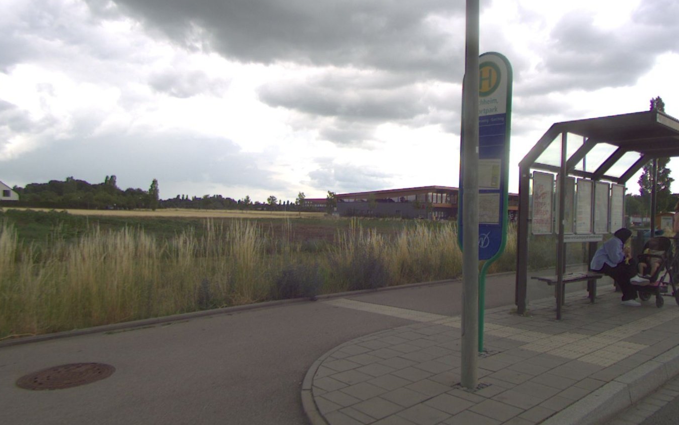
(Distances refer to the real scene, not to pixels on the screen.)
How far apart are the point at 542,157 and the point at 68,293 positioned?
22.3 ft

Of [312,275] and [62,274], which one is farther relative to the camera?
[312,275]

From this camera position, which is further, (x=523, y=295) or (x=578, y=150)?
(x=523, y=295)

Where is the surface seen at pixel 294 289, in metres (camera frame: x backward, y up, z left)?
(-8.17, -1.22, 0.75)

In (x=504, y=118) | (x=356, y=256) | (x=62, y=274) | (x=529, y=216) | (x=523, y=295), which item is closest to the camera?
(x=504, y=118)

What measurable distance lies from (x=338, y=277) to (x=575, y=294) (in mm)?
4179

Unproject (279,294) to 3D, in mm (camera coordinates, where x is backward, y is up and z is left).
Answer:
(-8116, -1288, 981)

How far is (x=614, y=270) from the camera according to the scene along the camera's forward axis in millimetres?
8109

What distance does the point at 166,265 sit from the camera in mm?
13719

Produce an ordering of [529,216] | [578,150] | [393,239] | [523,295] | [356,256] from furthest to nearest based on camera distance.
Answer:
[393,239]
[356,256]
[523,295]
[578,150]
[529,216]

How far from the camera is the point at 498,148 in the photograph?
4.97m

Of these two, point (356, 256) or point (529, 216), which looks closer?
point (529, 216)

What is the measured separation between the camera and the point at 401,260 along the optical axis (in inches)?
416

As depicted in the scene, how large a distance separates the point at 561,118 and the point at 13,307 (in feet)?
24.5

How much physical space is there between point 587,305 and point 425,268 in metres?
4.00

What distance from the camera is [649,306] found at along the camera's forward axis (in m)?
7.59

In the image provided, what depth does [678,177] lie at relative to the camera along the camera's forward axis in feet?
222

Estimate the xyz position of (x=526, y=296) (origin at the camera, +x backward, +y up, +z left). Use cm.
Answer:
(-862, -139, -321)

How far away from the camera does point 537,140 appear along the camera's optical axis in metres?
6.93

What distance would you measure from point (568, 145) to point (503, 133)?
2263 millimetres

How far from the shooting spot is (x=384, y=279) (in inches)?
378

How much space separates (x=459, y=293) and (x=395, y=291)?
116cm

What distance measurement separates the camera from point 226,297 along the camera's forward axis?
7.95 metres
